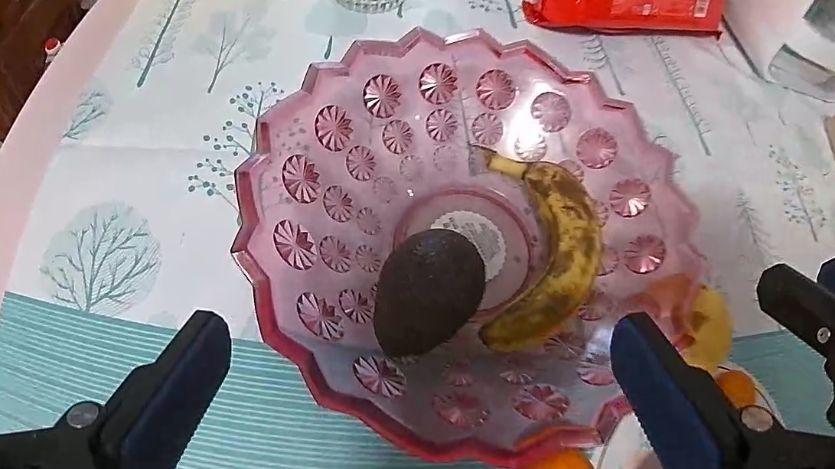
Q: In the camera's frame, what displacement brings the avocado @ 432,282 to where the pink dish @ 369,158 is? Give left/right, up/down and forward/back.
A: 3.9 cm to the left, 6.6 cm up and 8.1 cm forward
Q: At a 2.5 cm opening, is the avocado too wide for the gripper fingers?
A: Yep
